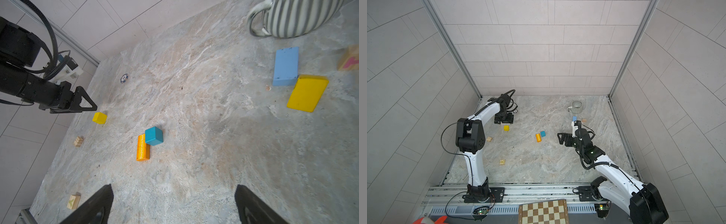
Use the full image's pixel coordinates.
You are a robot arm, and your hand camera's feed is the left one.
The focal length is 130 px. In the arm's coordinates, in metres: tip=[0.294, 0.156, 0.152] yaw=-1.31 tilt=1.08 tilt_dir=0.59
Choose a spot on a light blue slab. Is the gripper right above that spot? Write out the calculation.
Light blue slab: at (285, 66)
Going straight down, the gripper lands at: (216, 195)
Gap right in the image ≈ 0.146 m
Gap up in the image ≈ 0.169 m
Image right, in the arm's axes = (cos(yaw), sin(yaw)) = (cos(-1.31), sin(-1.31)) = (0.258, -0.966)
Image up, in the arm's axes = (-sin(yaw), cos(yaw)) = (0.966, 0.258)
Move = gap right × image right + gap up × image up = 0.146 × (0.258, -0.966) + 0.169 × (0.966, 0.258) = (0.201, -0.097) m
Target = tip + move = (0.294, 0.156) + (0.201, -0.097) = (0.495, 0.059) m
Length of the move = √(0.201² + (-0.097)²) = 0.223 m
Lined up (within 0.02 m)? 0.223 ≥ 0.02, so no
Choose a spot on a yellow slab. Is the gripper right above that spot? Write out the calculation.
Yellow slab: at (307, 92)
Going straight down, the gripper lands at: (216, 195)
Gap right in the image ≈ 0.148 m
Gap up in the image ≈ 0.114 m
Image right, in the arm's axes = (cos(yaw), sin(yaw)) = (cos(-1.31), sin(-1.31)) = (0.258, -0.966)
Image up, in the arm's axes = (-sin(yaw), cos(yaw)) = (0.966, 0.258)
Move = gap right × image right + gap up × image up = 0.148 × (0.258, -0.966) + 0.114 × (0.966, 0.258) = (0.148, -0.114) m
Target = tip + move = (0.294, 0.156) + (0.148, -0.114) = (0.442, 0.042) m
Length of the move = √(0.148² + (-0.114)²) = 0.187 m
Lined up (within 0.02 m)? 0.187 ≥ 0.02, so no
